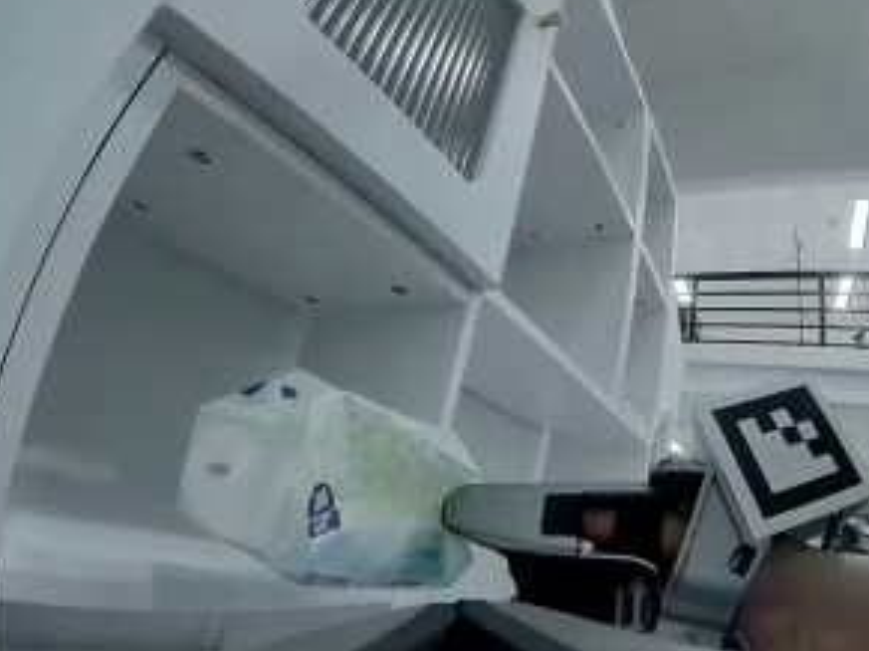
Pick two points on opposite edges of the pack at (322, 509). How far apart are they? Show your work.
Physical size ~ 8.7 cm
Edges: (293, 581), (368, 402)
Size in the image = sqrt((368 - 293)**2 + (581 - 402)**2) = 194 px
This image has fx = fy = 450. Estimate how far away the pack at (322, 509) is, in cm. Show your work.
Distance = focal length * physical size / size in the image = 450 * 8.7 / 194 = 20.2 cm
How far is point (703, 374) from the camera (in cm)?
408.0
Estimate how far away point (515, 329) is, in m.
0.447
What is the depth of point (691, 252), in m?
5.218
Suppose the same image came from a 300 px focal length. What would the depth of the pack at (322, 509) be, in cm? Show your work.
Distance = focal length * physical size / size in the image = 300 * 8.7 / 194 = 13.5 cm
